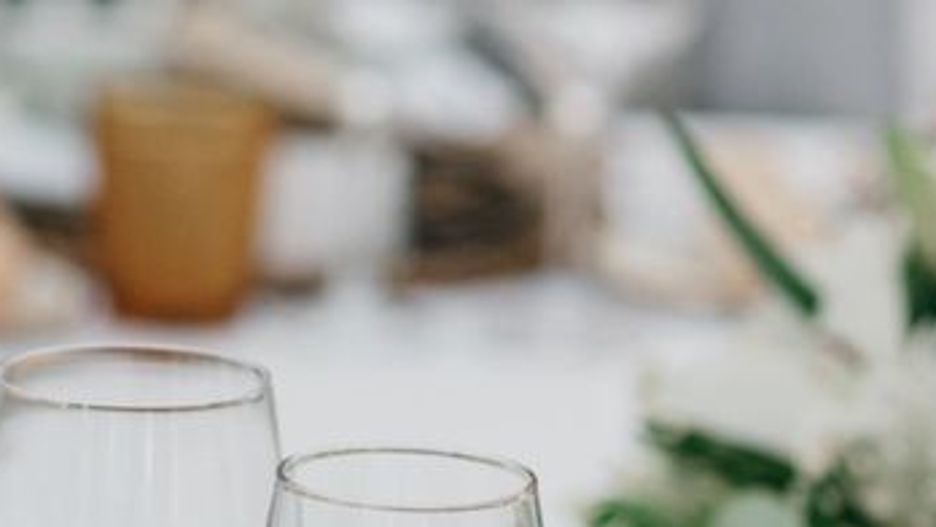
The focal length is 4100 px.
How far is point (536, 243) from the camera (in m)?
1.65
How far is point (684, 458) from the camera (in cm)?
120.5
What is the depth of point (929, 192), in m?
1.23
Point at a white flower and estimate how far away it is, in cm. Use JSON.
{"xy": [853, 380], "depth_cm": 118.6}
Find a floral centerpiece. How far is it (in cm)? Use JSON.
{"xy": [907, 493], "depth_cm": 117.1}
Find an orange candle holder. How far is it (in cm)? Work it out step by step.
Pixel: (178, 197)
Opposite edges: (178, 82), (178, 318)
Size in pixels = 318 - 82 = 236 px
Real size ≈ 9.0 cm
Depth = focal length · real size / size in pixels = 4100 · 9.0 / 236 = 156.4 cm
